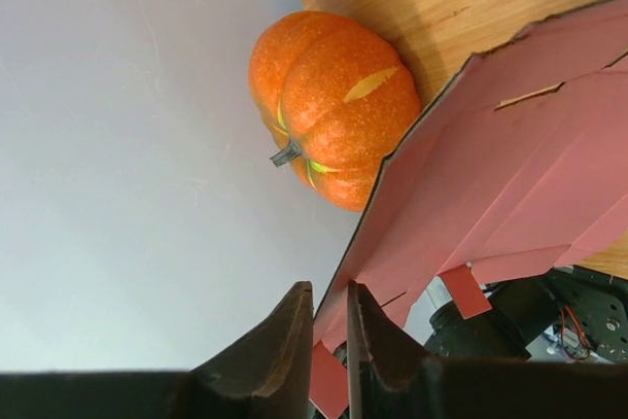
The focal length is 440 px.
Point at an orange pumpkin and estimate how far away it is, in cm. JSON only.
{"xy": [332, 85], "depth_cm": 39.2}
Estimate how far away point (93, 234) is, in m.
0.59
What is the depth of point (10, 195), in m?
0.54
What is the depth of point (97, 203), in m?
0.58
